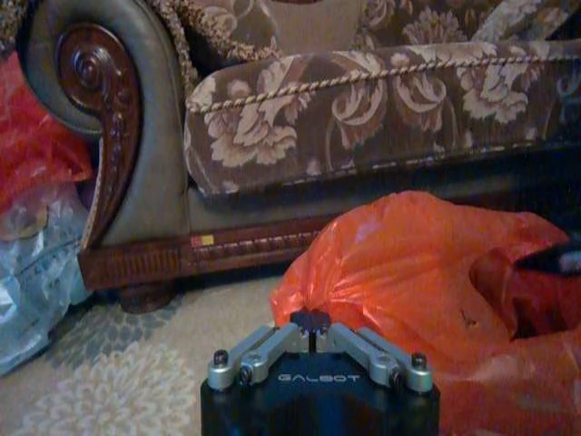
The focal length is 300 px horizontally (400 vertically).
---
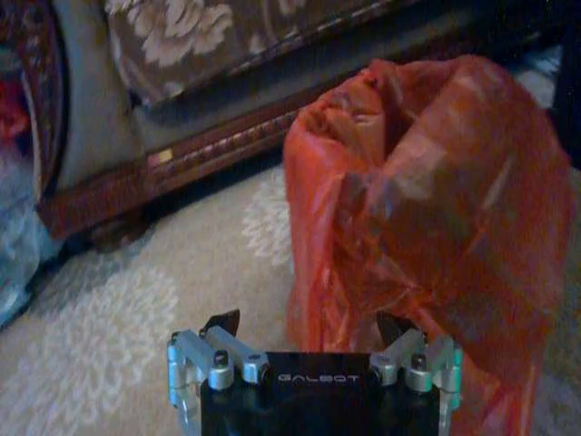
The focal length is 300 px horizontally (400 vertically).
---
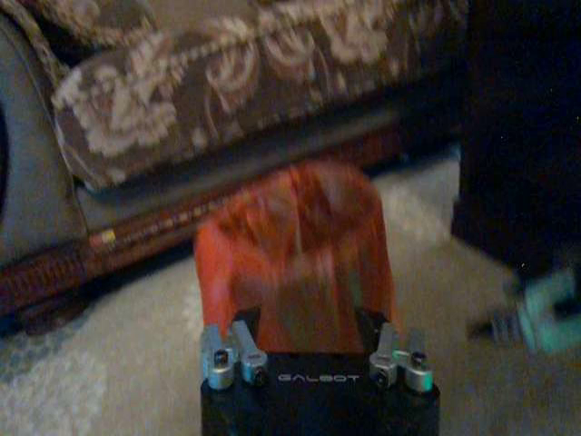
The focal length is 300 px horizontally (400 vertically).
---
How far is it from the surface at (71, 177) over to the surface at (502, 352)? Approximately 929 millimeters.
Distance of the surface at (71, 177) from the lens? 697 millimeters from the camera.
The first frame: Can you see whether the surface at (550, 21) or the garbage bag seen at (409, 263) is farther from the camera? The surface at (550, 21) is further.
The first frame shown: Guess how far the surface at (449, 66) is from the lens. That's 713 millimeters.
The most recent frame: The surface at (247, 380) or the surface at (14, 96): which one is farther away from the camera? That would be the surface at (14, 96).
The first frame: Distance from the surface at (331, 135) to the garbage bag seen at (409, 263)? roughly 474 millimeters
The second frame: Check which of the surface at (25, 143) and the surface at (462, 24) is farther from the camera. The surface at (462, 24), it's more distant.
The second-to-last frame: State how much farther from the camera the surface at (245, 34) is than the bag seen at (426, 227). My estimate is 415 millimeters.
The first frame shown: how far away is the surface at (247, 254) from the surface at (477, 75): It's about 671 millimeters.
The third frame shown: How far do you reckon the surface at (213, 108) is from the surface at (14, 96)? 411 millimeters
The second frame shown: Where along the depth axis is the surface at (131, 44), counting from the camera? The camera is 595 millimeters from the surface at (131, 44).
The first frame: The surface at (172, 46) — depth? Maybe 679 millimeters.
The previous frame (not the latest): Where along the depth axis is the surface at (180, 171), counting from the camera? The depth is 769 millimeters.
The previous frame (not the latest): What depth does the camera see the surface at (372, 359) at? Depth: 135 millimeters.
